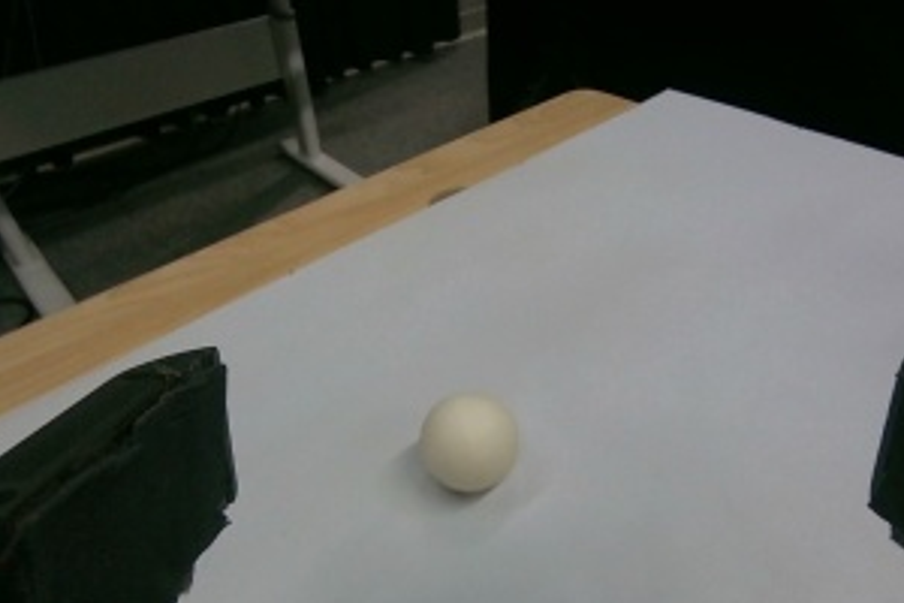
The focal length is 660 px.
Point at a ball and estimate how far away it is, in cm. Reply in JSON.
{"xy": [465, 441], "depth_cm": 25.0}
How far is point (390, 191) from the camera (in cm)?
51.0
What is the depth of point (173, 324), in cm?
39.1
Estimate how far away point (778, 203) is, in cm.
44.5
